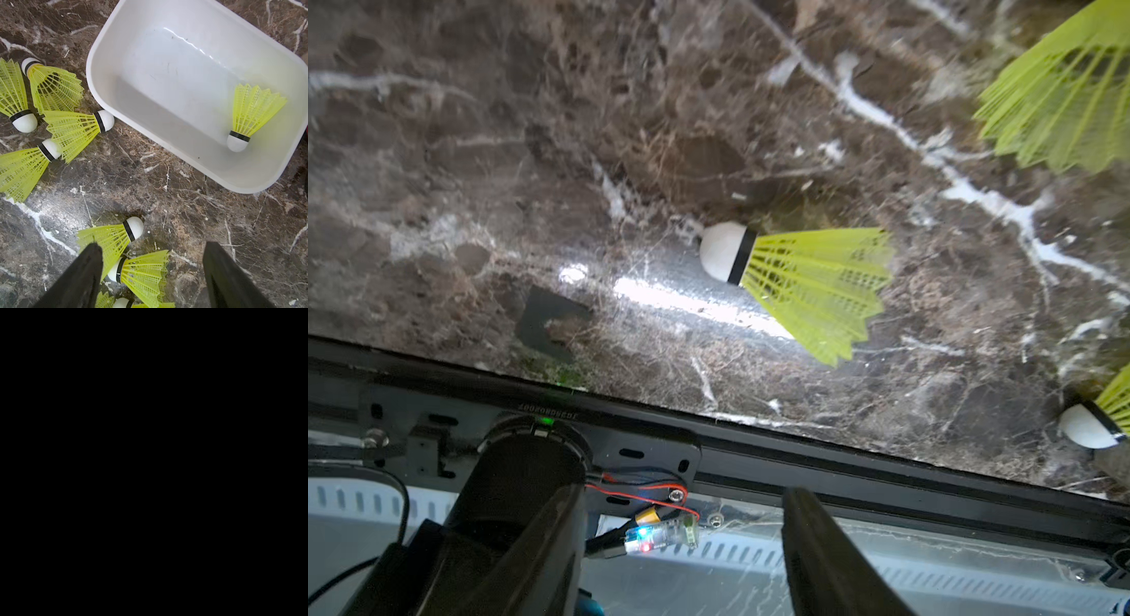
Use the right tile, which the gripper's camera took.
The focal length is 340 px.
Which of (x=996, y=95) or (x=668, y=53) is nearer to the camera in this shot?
(x=668, y=53)

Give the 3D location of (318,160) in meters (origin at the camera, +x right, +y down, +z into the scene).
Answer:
(-0.180, -0.062, 0.135)

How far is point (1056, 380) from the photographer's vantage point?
0.855 ft

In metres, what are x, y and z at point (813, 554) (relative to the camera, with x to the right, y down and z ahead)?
(0.020, 0.050, 0.077)

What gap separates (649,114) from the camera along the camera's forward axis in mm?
154

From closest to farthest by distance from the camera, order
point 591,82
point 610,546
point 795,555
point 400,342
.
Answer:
point 795,555
point 591,82
point 400,342
point 610,546

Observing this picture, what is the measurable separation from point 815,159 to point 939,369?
156mm

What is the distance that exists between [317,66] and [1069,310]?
1.337 ft

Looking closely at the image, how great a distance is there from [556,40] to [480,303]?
0.124 meters

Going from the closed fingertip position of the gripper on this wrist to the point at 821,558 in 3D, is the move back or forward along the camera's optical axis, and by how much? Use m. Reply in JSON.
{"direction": "back", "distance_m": 0.022}

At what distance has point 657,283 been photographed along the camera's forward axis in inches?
7.27

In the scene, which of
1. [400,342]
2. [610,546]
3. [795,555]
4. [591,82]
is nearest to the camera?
[795,555]

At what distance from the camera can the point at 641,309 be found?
18.9cm

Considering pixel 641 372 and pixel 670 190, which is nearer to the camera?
pixel 670 190

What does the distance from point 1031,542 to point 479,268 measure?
0.470m

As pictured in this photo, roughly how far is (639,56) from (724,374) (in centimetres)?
16.0

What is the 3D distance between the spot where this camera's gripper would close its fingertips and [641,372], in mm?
117

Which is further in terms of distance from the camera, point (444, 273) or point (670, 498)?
point (670, 498)

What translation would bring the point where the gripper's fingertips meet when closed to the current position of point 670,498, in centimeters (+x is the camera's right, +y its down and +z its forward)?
(-2.3, 6.8, 13.0)

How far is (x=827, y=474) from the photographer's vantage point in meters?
0.259

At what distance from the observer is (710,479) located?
248mm

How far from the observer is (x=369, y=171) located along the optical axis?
0.140 metres

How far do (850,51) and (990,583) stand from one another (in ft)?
1.409

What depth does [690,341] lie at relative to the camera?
202mm

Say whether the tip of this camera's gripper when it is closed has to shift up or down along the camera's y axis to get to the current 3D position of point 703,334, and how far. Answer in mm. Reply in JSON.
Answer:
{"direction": "up", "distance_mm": 36}

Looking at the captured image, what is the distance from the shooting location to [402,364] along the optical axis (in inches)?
6.88

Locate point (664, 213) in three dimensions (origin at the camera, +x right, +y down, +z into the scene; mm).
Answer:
(-29, -45, 172)
